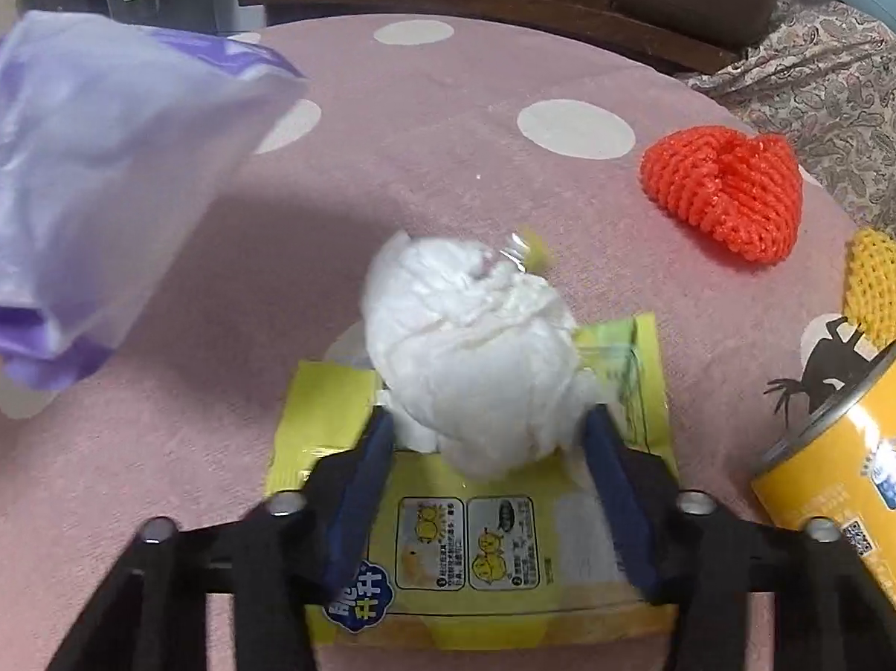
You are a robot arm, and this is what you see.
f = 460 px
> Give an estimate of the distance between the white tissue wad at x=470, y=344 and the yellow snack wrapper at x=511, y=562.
Around 2.5 in
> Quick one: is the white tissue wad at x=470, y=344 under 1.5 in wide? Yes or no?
No
